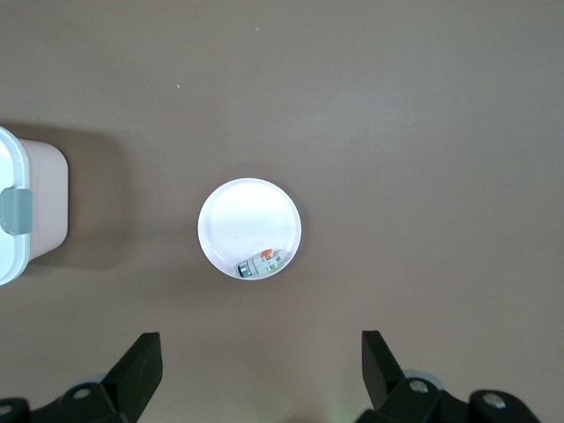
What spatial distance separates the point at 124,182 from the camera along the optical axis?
0.620m

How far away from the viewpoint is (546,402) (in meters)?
0.654

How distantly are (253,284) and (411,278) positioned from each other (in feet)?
0.960

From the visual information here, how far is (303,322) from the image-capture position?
0.647m

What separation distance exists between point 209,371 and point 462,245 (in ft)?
1.761

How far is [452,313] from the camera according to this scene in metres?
0.635

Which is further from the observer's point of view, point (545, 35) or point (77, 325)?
point (77, 325)

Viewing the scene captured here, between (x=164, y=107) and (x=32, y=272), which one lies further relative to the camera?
(x=32, y=272)

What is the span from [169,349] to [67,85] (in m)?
0.523

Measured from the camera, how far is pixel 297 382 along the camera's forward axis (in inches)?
26.18

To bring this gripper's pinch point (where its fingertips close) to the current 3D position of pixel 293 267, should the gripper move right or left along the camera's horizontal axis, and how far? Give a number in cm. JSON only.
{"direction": "right", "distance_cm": 2.9}

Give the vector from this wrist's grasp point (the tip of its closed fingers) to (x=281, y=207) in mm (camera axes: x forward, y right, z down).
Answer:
(448, 6, -69)

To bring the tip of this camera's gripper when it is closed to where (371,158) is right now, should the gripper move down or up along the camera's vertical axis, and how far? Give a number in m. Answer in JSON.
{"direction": "up", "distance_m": 0.156}

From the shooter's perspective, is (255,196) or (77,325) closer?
(255,196)

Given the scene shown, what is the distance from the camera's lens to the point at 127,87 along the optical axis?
1.954 ft

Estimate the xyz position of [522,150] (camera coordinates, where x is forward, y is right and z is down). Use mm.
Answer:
(589, 416, -109)

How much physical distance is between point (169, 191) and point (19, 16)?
1.278ft

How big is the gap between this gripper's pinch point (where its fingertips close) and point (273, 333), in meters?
0.518

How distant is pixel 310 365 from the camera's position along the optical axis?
0.659 meters

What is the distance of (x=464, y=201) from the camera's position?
1.984 feet

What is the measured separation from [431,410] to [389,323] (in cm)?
59.1

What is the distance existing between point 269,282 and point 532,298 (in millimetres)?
490

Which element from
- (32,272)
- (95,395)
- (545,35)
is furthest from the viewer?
(32,272)

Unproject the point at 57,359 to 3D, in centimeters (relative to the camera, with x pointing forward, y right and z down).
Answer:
(67.5, -45.2, 29.4)

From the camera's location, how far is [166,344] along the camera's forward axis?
0.662 meters

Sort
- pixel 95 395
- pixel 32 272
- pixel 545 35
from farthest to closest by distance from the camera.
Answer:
pixel 32 272
pixel 545 35
pixel 95 395

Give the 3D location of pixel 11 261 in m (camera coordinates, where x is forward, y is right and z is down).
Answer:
(0.483, -0.391, 0.069)
